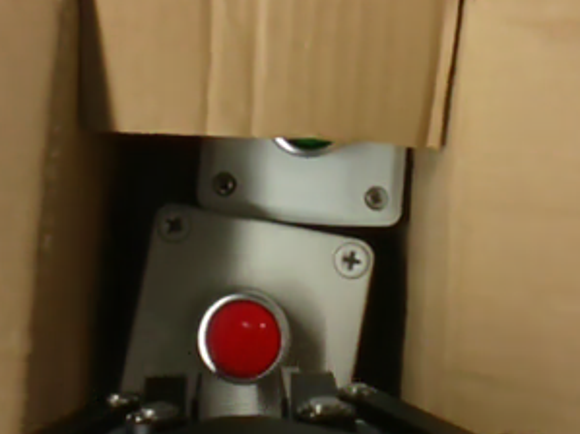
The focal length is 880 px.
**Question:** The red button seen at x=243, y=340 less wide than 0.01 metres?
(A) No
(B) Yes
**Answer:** A

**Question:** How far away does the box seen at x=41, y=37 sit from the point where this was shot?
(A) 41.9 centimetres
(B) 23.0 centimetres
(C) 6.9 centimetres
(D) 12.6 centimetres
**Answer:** B

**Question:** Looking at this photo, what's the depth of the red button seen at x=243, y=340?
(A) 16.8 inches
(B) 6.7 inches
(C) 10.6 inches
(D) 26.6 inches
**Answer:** C

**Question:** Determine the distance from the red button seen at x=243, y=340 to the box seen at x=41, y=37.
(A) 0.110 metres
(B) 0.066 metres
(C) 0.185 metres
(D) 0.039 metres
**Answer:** A

